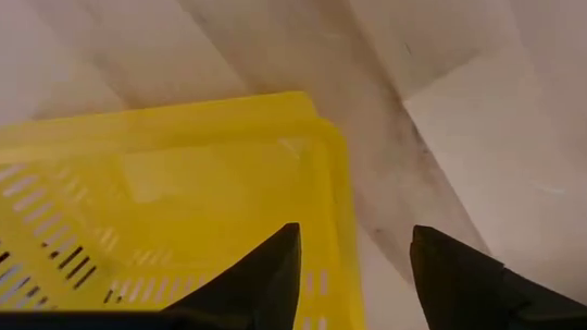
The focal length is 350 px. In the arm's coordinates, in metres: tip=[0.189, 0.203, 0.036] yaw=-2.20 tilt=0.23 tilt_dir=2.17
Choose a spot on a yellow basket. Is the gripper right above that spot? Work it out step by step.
Yellow basket: at (137, 195)
Going straight down, the gripper lands at: (361, 160)
Error right in the picture: about -0.098 m
Error up in the picture: about -0.016 m
Picture right, in the arm's axes = (cos(yaw), sin(yaw)) = (cos(-2.20), sin(-2.20)) = (-0.589, -0.808)
Picture up, in the arm's axes = (-sin(yaw), cos(yaw)) = (0.808, -0.589)
Move = error right * picture right + error up * picture up = -0.098 * (-0.589, -0.808) + (-0.016) * (0.808, -0.589) = (0.045, 0.089) m
New position = tip + move = (0.189, 0.203) + (0.045, 0.089) = (0.234, 0.292) m
Length of the move = sqrt(0.045^2 + 0.089^2) = 0.100 m
Lined up (within 0.02 m)? 0.100 >= 0.02, so no
